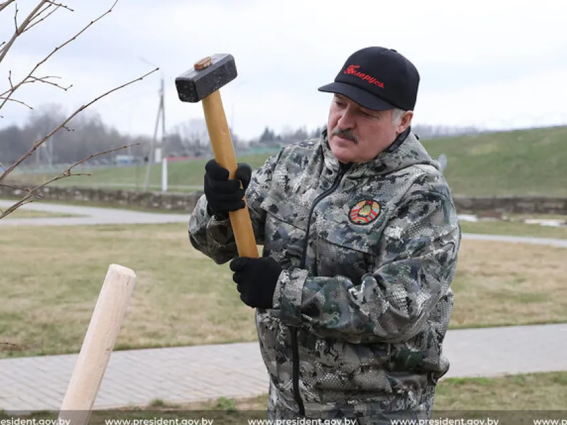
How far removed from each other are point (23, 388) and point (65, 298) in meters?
4.29

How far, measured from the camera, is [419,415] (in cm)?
262

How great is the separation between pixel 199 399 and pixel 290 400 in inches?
148

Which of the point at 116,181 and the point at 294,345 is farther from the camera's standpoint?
the point at 116,181

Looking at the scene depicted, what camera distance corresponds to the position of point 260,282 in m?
2.37

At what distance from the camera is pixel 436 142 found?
212 feet

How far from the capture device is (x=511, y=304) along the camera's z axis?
11.2 metres

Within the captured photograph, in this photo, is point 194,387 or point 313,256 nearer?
point 313,256

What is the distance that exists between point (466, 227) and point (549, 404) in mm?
19281

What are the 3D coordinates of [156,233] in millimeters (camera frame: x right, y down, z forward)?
(-3185, 520, 21172)

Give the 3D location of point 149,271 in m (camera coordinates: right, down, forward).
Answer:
(-2.11, 0.93, 13.35)

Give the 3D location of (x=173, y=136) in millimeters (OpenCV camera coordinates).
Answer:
(-9265, -6448, 71439)

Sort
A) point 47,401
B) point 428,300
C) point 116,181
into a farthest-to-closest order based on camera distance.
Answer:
point 116,181, point 47,401, point 428,300

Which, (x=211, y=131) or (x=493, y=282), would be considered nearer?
(x=211, y=131)

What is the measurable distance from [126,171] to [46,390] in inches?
2313

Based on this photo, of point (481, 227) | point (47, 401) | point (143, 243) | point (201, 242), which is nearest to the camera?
point (201, 242)

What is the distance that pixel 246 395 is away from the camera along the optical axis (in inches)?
253

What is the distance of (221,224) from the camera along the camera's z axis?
8.81 feet

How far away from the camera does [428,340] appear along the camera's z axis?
2525 mm

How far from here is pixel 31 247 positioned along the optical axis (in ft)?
54.1

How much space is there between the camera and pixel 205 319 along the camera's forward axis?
31.2 ft

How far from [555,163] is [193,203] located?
30120mm

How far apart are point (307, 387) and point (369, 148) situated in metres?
0.74
